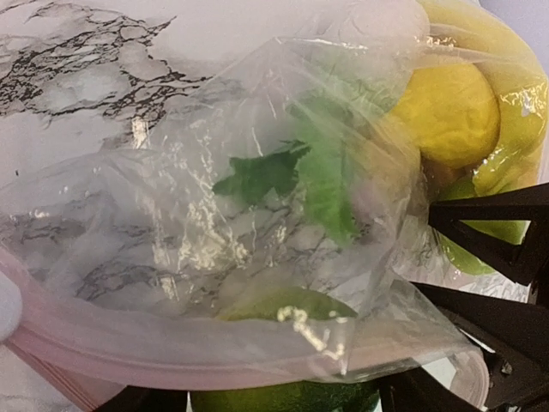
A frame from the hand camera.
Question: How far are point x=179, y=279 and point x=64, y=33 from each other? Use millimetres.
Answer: The distance from point x=179, y=279 to point x=64, y=33 is 122 mm.

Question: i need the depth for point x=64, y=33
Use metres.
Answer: Measured from the camera, point x=64, y=33 is 0.087 m away.

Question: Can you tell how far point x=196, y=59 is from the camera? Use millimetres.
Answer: The range from the camera to point x=196, y=59 is 118 mm.

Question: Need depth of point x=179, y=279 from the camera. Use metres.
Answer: From the viewpoint of this photo, point x=179, y=279 is 0.109 m away.

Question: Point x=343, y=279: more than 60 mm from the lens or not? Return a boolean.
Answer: true

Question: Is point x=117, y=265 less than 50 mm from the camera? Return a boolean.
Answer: false

